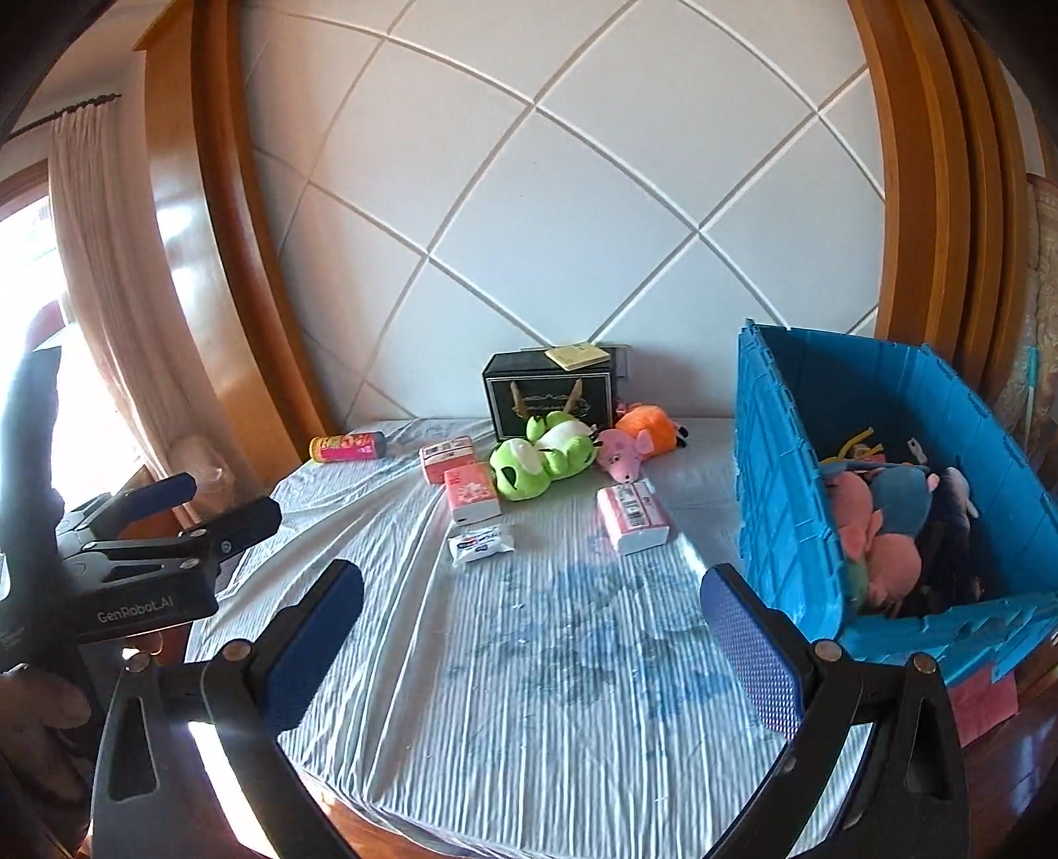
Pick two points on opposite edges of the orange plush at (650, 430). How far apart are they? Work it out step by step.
Physical size ≈ 12.1 cm
Endpoints: (630, 409), (670, 450)
Size in the image = sqrt((670 - 630)^2 + (450 - 409)^2) = 57 px
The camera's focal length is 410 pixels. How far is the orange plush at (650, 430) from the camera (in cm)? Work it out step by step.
Distance from the camera = focal length * physical size / size in the image = 410 * 12.1 / 57 = 87.0 cm
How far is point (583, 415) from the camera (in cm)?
86.8
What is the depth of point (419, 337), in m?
0.987
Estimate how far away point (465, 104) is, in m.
0.616
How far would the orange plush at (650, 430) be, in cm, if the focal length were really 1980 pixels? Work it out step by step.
Distance from the camera = focal length * physical size / size in the image = 1980 * 12.1 / 57 = 420.3 cm
